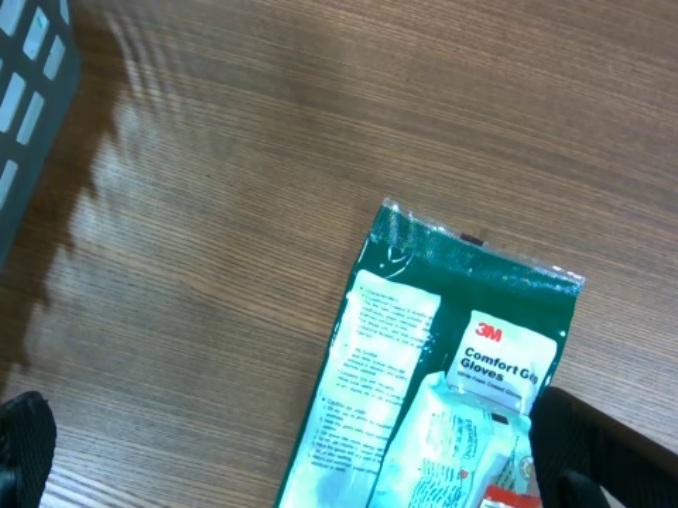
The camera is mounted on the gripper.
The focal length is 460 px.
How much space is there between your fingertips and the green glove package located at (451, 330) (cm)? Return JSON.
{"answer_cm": 20.0}
